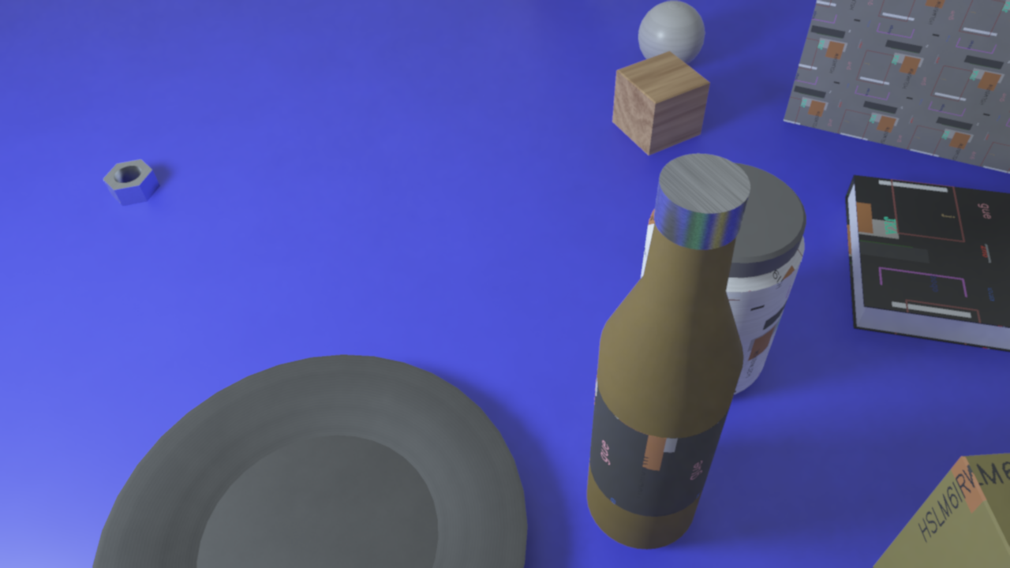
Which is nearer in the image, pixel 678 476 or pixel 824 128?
pixel 678 476

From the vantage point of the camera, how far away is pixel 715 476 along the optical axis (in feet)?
1.463

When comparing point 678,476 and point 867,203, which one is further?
point 867,203

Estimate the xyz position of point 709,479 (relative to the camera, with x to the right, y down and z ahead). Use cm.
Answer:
(11.5, 11.0, 44.5)

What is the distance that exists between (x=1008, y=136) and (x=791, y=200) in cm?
28.5

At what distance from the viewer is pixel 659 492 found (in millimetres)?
370

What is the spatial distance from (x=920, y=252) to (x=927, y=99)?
0.139 m

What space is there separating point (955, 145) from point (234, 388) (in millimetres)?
547

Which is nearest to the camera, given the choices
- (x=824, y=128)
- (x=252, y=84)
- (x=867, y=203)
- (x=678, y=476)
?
(x=678, y=476)

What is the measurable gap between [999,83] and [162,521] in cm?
61.0

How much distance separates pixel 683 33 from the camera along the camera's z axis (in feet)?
2.179

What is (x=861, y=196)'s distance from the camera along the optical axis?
21.95 inches

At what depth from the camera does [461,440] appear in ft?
1.481

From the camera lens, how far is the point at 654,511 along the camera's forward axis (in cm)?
38.6

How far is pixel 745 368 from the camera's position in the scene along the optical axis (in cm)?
45.6

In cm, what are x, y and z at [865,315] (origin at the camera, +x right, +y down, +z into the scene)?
(22.8, 2.0, 50.1)

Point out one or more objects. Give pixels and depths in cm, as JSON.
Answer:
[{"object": "ball", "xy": [671, 31], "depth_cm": 66.4}, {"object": "bottle", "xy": [669, 360], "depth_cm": 30.6}]

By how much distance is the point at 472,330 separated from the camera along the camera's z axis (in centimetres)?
52.1
